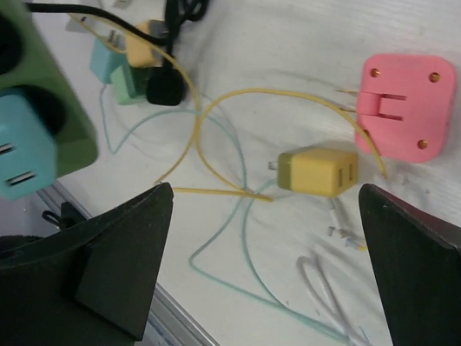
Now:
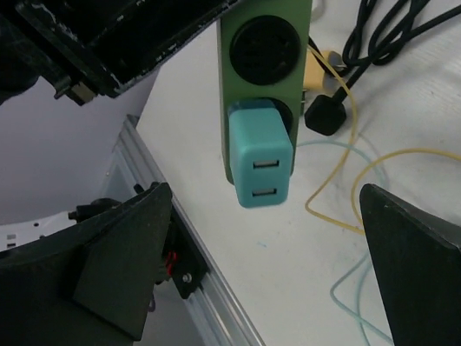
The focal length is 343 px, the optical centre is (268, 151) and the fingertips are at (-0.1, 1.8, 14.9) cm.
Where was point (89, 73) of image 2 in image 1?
out of view
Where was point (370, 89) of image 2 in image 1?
[198, 46]
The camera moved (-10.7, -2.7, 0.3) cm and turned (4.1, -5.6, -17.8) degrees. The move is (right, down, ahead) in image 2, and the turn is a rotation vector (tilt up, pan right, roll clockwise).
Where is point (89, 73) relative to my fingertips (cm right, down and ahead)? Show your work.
In image 1: out of view, so can't triangulate
Depth ≈ 14.5 cm
Right of the camera = (x - centre x) × depth / focal length = (89 - 268) × 14.5 / 343 = -7.6 cm
Down from the camera = (y - centre y) × depth / focal length = (73 - 151) × 14.5 / 343 = -3.3 cm
From the fingertips = (right, down, depth) - fingertips = (-7.6, -3.3, 14.5) - (-0.1, 1.8, 14.9) = (-7.5, -5.1, -0.4) cm
Between the fingers? no
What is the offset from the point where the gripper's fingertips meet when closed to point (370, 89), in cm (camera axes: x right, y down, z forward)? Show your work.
In image 1: (198, 46)
Lens distortion: small
With the camera's turn undone = (198, 46) rotated by (-4.1, 5.6, 17.8) degrees = (263, 62)
Shift in x = 263 - 370 = -107 px
Pixels from centre = 263 - 268 = -5 px
Depth = (focal length × move right - pixels from centre × move ahead) / shift = (343 × (-10.7) - (-5) × 0.3) / (-107) = (-3670.1 - (-1.5)) / (-107) = -3668.6 / (-107) = 34.3 cm
Right of the camera = (x - centre x) × depth / focal length = (370 - 268) × 34.3 / 343 = 10.2 cm
Down from the camera = (y - centre y) × depth / focal length = (89 - 151) × 34.3 / 343 = -6.2 cm
From the fingertips = (right, down, depth) - fingertips = (10.2, -6.2, 34.3) - (-0.1, 1.8, 14.9) = (10.3, -8.0, 19.4) cm
Between the fingers? no
